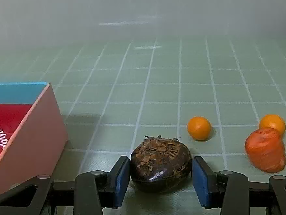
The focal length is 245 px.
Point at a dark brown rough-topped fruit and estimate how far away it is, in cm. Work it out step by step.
Position in the image: (161, 164)
Edge pixels: (160, 136), (160, 191)
Span in pixels = 191 - 136 = 55 px
True span ~ 3.3 cm
Depth = focal length * true span / span in pixels = 245 * 3.3 / 55 = 14.7 cm
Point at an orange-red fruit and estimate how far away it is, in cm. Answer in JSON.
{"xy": [266, 153], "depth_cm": 15.8}
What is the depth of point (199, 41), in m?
0.358
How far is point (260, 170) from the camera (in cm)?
16.3
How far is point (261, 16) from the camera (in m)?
0.367
